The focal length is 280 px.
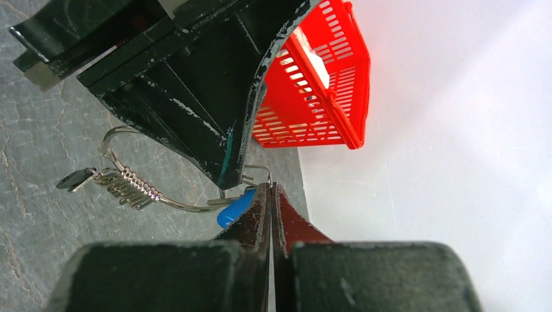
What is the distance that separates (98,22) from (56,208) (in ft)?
1.13

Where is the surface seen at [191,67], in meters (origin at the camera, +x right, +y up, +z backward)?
(-0.032, 0.034, -0.107)

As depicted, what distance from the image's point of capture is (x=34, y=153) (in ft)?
1.06

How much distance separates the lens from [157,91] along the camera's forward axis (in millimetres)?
114

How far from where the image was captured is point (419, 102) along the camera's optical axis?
66.4cm

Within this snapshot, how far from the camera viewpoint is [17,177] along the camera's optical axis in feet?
1.01

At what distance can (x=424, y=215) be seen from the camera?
66.9 centimetres

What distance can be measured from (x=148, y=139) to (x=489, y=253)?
0.73m

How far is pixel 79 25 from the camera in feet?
0.26

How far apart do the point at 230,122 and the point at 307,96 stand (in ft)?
1.24

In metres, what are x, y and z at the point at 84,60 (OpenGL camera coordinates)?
(-0.063, 0.032, -0.092)

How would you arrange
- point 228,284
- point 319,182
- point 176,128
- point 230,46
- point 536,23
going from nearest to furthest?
point 228,284 < point 230,46 < point 176,128 < point 536,23 < point 319,182

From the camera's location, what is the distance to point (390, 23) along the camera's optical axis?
687mm

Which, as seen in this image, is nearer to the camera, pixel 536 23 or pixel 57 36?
pixel 57 36

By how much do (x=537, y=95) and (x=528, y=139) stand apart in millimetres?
87

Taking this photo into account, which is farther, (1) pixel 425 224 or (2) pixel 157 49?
(1) pixel 425 224

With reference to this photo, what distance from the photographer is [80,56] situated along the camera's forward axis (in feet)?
0.29
